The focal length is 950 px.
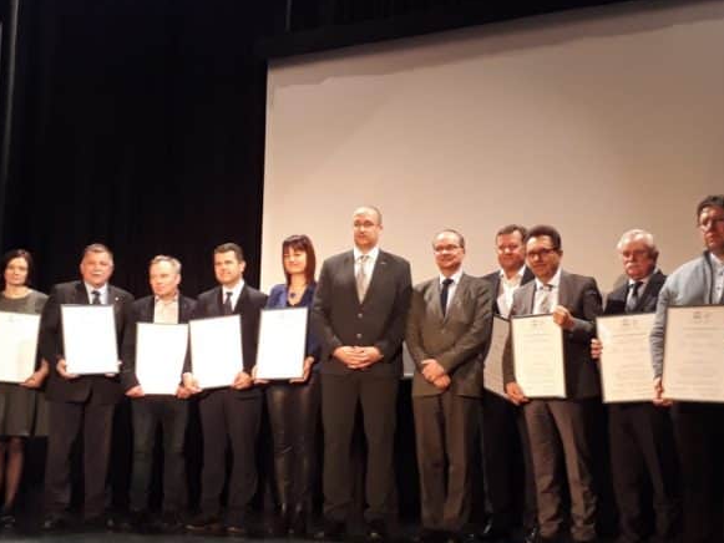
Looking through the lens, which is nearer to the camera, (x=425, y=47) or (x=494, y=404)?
(x=494, y=404)

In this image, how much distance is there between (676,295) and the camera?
4026 millimetres

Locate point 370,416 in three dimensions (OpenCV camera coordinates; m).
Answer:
(0.04, 0.73, 4.80)

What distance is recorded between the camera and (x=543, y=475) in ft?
14.5

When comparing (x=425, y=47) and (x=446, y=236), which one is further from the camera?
(x=425, y=47)

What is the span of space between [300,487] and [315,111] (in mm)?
2575

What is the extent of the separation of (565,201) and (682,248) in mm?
703

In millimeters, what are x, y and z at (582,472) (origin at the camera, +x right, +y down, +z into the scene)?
(1001, 913, 4313)

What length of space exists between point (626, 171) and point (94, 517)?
3.47 meters

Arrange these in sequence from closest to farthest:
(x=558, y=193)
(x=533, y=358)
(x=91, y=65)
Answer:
(x=533, y=358) → (x=558, y=193) → (x=91, y=65)

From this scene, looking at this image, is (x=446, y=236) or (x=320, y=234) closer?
(x=446, y=236)

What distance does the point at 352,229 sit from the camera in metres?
6.02

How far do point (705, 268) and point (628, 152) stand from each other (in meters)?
1.35

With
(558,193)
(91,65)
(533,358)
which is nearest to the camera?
(533,358)

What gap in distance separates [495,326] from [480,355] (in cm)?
25

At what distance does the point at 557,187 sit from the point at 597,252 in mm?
442

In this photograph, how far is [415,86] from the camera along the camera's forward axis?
594 centimetres

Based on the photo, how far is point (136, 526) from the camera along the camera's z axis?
5.17 m

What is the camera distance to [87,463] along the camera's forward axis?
5.28 metres

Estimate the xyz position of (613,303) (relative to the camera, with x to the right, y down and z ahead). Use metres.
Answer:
(1.19, 0.15, 4.53)

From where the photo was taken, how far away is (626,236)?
177 inches

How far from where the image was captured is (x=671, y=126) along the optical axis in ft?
16.6

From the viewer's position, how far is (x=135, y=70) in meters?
7.02
